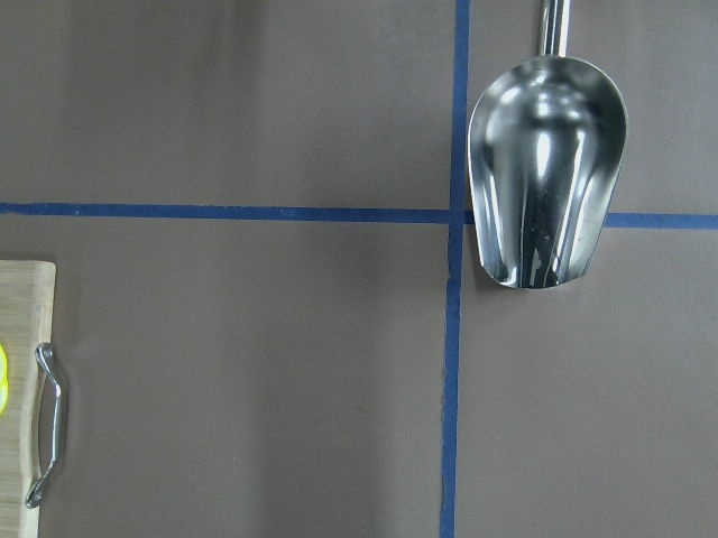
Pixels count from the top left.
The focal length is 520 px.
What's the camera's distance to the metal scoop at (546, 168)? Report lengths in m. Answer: ~0.338 m
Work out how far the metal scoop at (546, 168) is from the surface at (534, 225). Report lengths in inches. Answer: ~1.5 in
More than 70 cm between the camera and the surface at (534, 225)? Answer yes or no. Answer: No
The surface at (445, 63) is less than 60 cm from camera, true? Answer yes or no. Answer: Yes
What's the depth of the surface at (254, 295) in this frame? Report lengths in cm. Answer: ~38.2 cm
